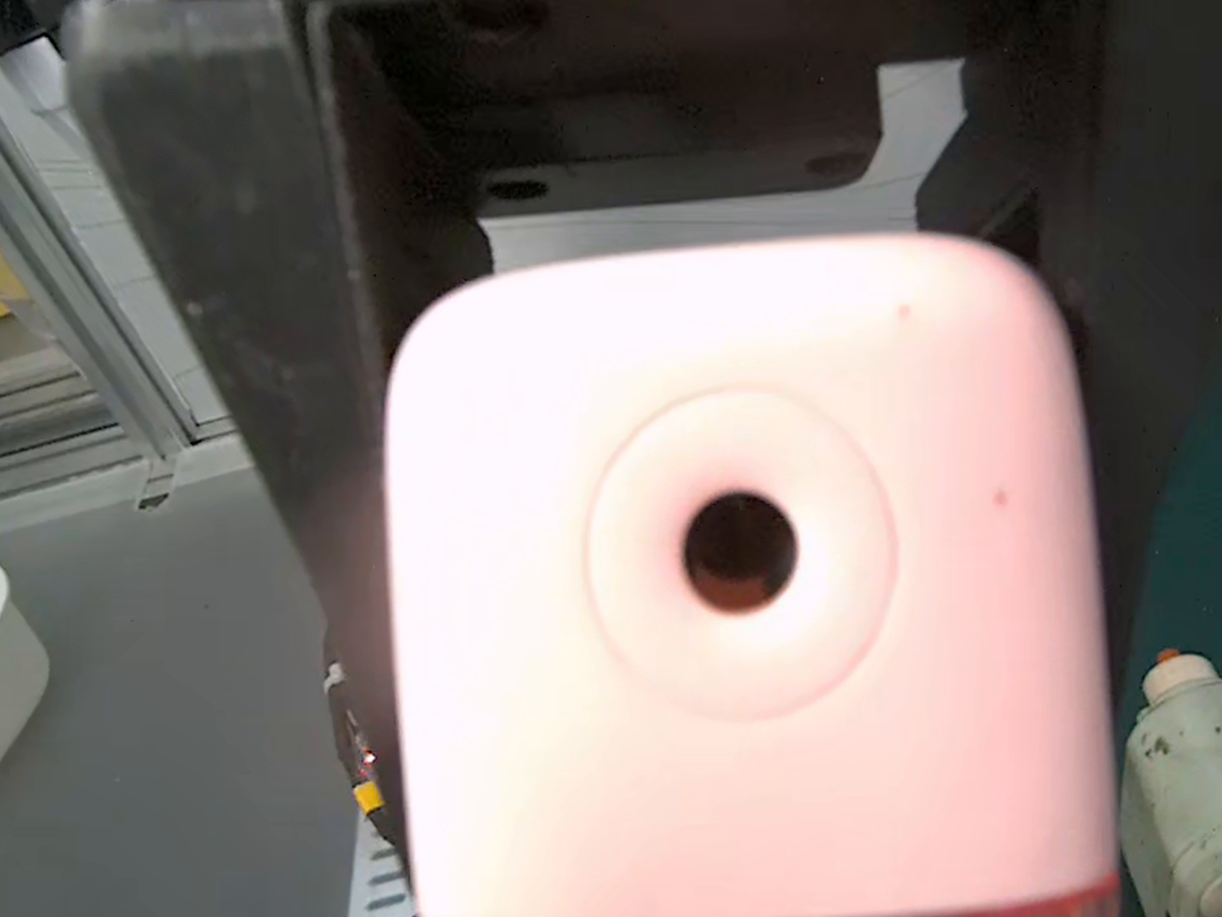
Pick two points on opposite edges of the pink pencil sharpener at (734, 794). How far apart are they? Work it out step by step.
Real size ≈ 5.1 cm
Edges: (408, 821), (1113, 764)
Size in the image = √((1113 − 408)² + (821 − 764)²) = 707 px
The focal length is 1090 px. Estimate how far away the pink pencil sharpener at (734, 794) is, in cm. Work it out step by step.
Distance = focal length × real size / size in the image = 1090 × 5.1 / 707 = 7.9 cm
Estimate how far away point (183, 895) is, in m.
0.500
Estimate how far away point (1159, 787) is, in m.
0.371
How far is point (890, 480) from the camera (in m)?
0.075
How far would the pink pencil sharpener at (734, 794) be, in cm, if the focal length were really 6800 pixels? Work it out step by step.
Distance = focal length × real size / size in the image = 6800 × 5.1 / 707 = 49.1 cm
